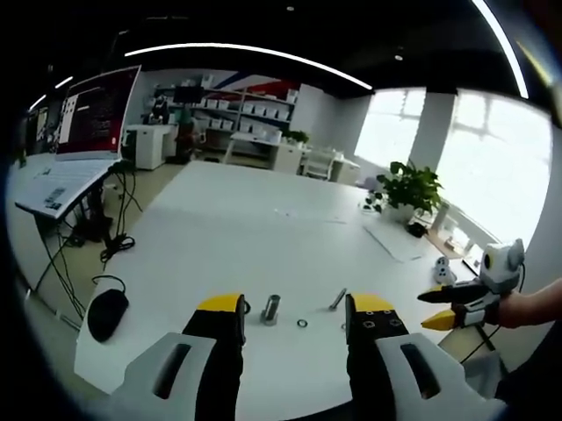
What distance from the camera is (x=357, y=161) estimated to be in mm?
4069

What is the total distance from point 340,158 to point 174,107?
14.184ft

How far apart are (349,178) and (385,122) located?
5.183 ft

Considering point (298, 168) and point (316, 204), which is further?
point (298, 168)

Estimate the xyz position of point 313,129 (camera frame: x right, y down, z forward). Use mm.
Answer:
(618, -2575, 5270)

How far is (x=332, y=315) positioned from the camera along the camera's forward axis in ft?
1.070

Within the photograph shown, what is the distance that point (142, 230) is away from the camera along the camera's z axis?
0.372 metres

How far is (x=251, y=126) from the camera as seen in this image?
489.1cm

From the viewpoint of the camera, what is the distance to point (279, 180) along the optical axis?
1.046m

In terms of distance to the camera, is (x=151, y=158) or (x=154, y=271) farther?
(x=151, y=158)

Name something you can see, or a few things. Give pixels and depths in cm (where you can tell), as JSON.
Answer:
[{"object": "plant", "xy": [406, 186], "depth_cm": 87.2}, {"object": "monitor", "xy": [95, 112]}]

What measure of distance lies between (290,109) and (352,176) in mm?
3112

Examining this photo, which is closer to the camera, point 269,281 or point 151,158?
point 269,281

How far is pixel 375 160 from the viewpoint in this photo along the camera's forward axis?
352.9cm

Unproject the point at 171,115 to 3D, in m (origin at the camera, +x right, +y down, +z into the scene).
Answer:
(-3.004, -2.431, 3.404)

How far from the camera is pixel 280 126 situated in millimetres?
5053

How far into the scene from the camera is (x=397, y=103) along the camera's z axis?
2.901 m

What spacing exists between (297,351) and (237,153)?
5431 millimetres
